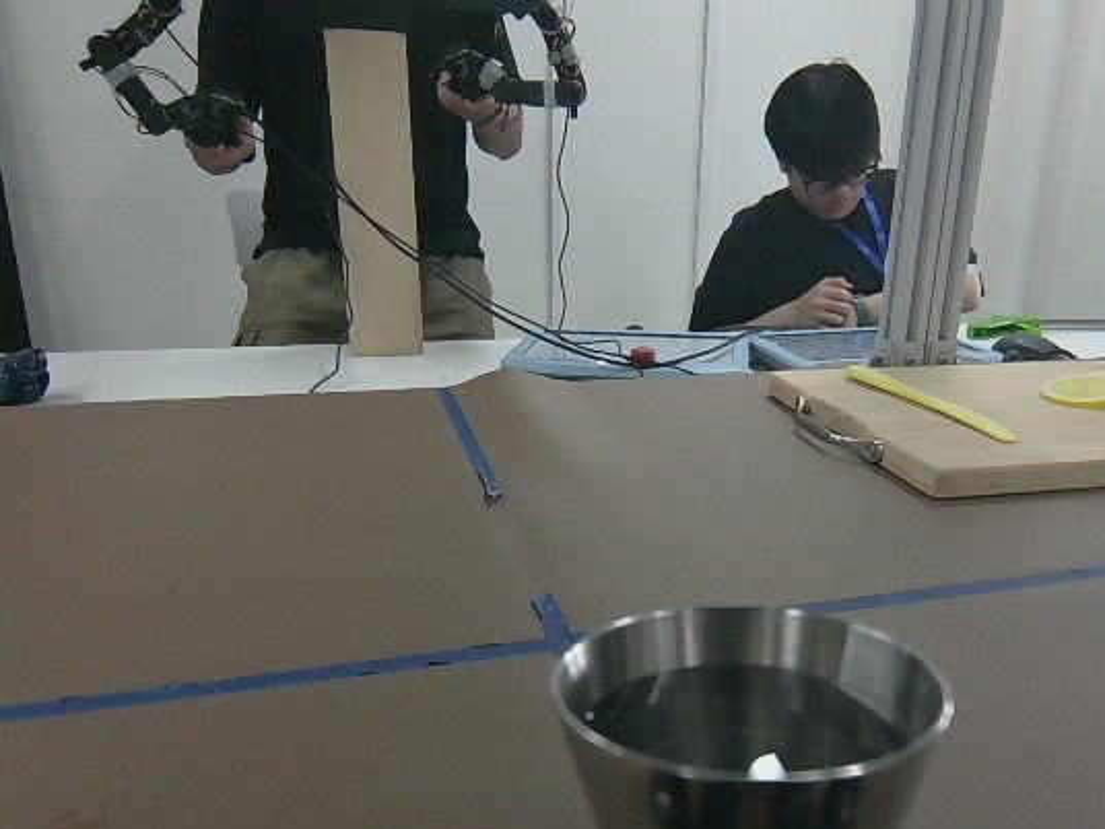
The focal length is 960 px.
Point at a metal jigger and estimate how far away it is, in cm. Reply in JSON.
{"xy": [697, 803], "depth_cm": 14.8}
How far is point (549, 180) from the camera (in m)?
2.52
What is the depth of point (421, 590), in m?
0.40
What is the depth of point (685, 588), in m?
0.41
